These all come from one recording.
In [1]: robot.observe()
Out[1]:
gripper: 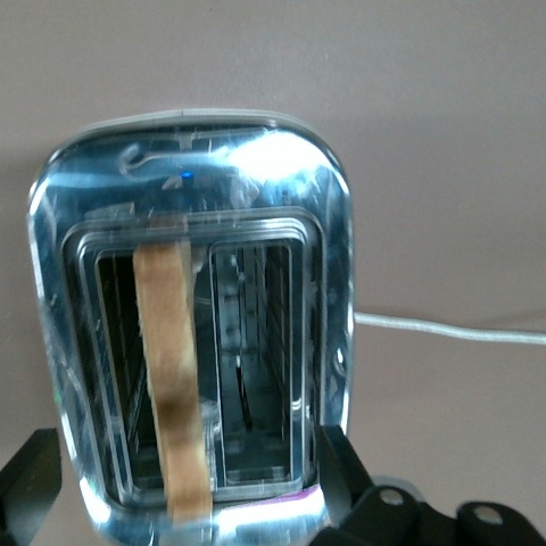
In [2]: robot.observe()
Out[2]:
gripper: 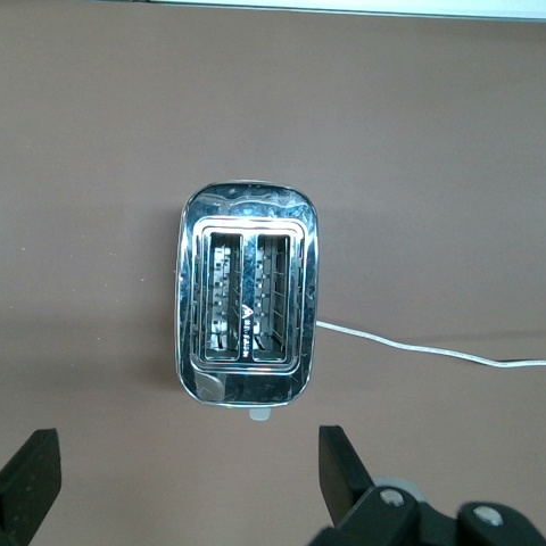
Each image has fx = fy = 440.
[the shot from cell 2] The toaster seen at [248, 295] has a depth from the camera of 486 mm.
